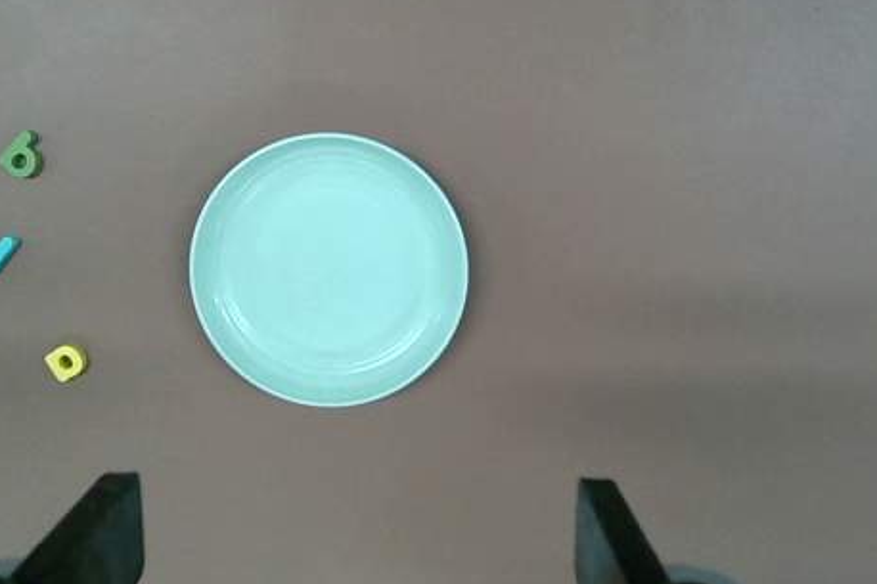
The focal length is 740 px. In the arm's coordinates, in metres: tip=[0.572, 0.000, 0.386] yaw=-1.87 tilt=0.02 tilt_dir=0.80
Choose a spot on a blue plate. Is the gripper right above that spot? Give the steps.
Blue plate: pixel (326, 259)
Where the gripper would land: (402, 250)
Error right in the picture ≈ -0.056 m
Error up in the picture ≈ -0.007 m
Picture right, in the arm's axes = (cos(yaw), sin(yaw)) = (cos(-1.87), sin(-1.87)) = (-0.295, -0.956)
Picture up, in the arm's axes = (-sin(yaw), cos(yaw)) = (0.956, -0.295)
Move = error right × picture right + error up × picture up = -0.056 × (-0.295, -0.956) + (-0.007) × (0.956, -0.295) = (0.010, 0.056) m
Target = tip + move = (0.572, 0.000) + (0.010, 0.056) = (0.582, 0.056) m
Length of the move = √(0.010² + 0.056²) = 0.057 m
Lined up (within 0.02 m)? 0.057 ≥ 0.02, so no
